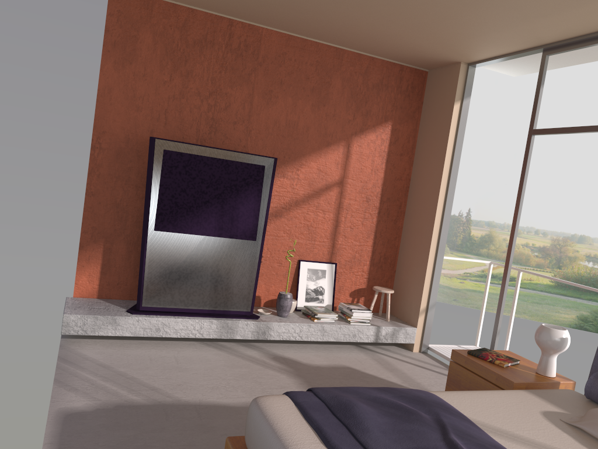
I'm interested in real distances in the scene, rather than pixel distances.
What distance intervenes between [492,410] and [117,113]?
3962mm

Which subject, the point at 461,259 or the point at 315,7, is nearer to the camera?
the point at 315,7

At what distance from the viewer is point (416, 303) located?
18.8 feet

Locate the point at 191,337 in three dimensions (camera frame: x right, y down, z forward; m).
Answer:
(-0.98, 1.04, 4.75)

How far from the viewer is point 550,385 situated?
3.46m

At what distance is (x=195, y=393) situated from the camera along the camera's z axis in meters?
3.81

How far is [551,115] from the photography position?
20.5m

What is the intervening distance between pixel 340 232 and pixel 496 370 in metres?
2.62

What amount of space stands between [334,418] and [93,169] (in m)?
3.48

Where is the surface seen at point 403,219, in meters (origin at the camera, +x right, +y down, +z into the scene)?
(1.24, -0.06, 6.12)

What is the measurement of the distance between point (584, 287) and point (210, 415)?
3.58 metres

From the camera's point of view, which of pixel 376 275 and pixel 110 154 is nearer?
pixel 110 154

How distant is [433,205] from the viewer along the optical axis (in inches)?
222

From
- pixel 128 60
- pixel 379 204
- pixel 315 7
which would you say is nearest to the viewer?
pixel 315 7

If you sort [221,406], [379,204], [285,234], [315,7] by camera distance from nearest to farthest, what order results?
[221,406] < [315,7] < [285,234] < [379,204]

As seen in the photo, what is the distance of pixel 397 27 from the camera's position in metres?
4.68

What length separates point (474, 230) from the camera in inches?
847

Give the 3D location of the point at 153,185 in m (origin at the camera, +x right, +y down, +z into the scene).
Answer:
(-1.29, -0.35, 4.62)

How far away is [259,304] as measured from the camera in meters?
5.58

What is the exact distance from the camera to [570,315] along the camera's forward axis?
2052cm

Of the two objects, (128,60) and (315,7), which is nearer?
(315,7)

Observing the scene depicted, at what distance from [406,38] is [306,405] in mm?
3773

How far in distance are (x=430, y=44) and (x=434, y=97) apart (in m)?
0.88
